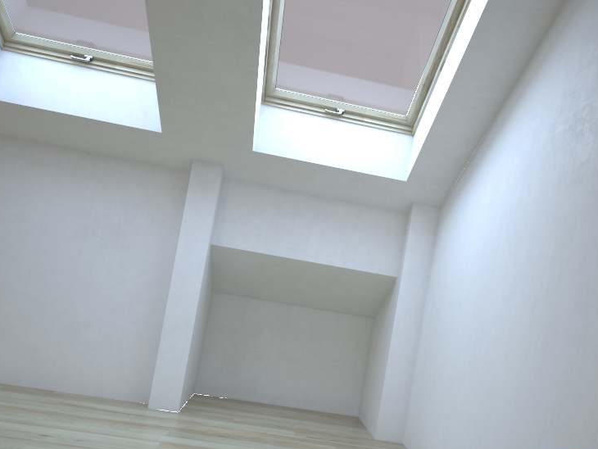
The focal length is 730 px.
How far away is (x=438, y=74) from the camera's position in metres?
4.43

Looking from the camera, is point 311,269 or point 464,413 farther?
point 311,269

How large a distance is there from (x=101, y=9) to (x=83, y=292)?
1870mm

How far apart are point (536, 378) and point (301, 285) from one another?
3.01 m

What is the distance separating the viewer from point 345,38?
175 inches

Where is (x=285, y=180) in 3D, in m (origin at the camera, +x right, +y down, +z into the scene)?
(-0.09, -0.31, 5.24)

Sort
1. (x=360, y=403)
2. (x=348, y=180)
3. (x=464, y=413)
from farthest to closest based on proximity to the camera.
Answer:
(x=360, y=403), (x=348, y=180), (x=464, y=413)

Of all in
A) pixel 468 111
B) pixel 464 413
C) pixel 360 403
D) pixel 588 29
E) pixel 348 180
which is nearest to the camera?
pixel 588 29

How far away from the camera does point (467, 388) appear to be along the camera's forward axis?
375 centimetres

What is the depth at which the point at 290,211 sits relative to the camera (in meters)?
5.33

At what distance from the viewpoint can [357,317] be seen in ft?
20.0

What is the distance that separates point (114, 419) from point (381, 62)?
270cm

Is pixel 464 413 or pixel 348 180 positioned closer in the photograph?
pixel 464 413

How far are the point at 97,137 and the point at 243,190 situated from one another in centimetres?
102

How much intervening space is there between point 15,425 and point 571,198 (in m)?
2.98

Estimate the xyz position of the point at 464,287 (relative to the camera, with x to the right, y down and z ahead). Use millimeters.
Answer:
(969, 371, 4194)

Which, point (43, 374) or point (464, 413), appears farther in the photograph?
point (43, 374)

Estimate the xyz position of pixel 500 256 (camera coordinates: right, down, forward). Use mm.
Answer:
(1027, 161, 3620)

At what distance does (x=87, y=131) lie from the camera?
5.09 meters

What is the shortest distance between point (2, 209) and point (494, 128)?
11.0 ft

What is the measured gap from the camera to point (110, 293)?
5226 mm

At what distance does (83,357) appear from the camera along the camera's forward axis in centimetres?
518

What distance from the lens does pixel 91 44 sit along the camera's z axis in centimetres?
491
